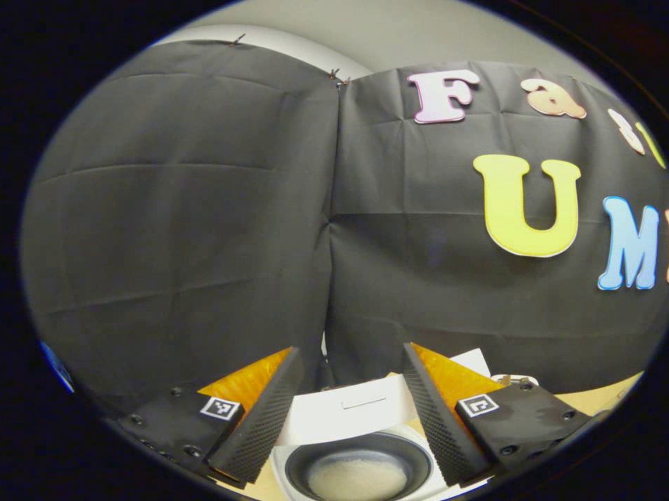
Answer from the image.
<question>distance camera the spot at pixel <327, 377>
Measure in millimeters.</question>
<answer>864</answer>
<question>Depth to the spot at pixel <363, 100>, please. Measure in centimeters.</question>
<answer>76.1</answer>
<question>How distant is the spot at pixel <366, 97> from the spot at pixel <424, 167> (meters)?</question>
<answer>0.515</answer>
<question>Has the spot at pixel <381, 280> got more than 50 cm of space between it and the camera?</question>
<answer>yes</answer>
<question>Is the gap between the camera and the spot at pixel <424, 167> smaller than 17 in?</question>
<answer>no</answer>
